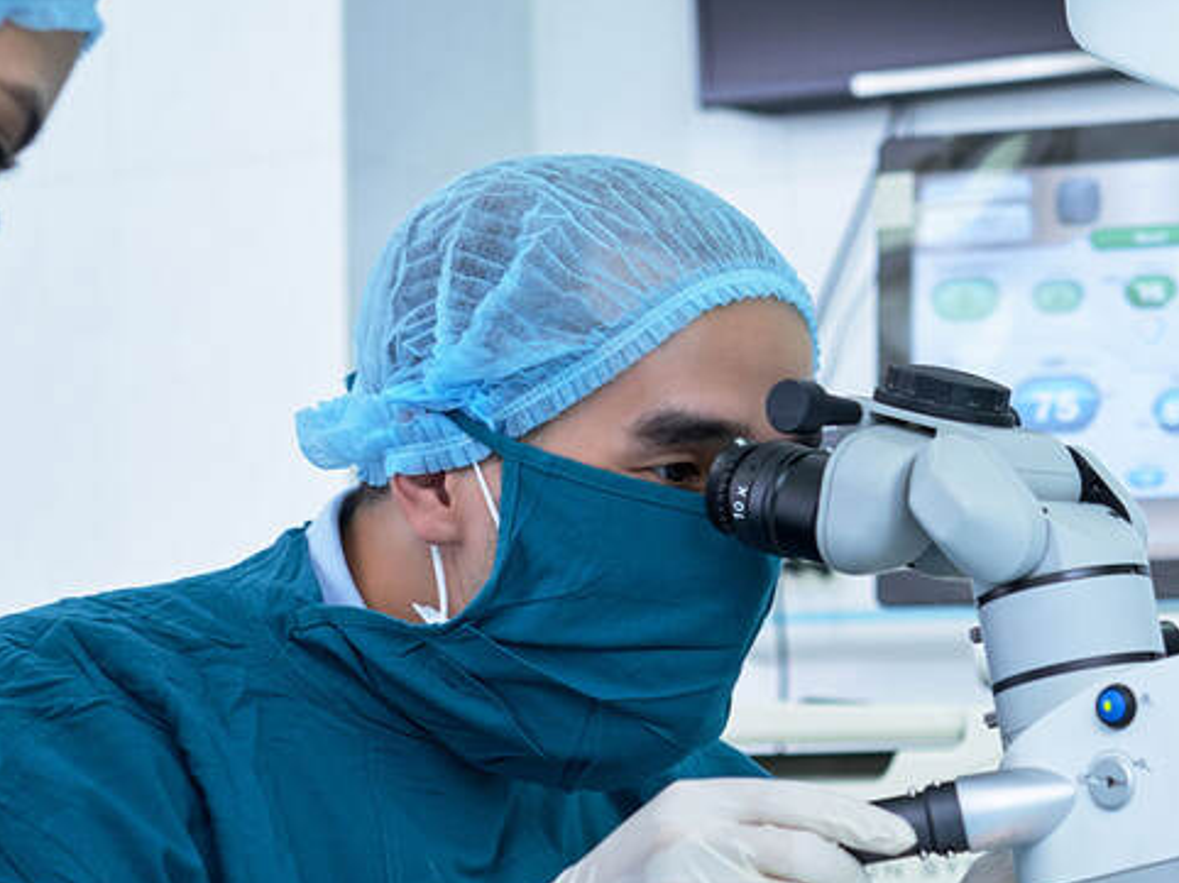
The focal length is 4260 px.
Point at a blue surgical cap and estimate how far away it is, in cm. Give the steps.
Location: (532, 302)
Edge pixels: (302, 419), (725, 204)
Apparent size = √((725 − 302)² + (419 − 204)²) = 475 px
True size ≈ 26.4 cm
Distance = focal length × true size / apparent size = 4260 × 26.4 / 475 = 236.8 cm
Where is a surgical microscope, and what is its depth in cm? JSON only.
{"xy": [1072, 634], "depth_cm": 207.5}
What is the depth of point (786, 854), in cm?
208.5
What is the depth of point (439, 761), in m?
2.397
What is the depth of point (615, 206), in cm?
238.7
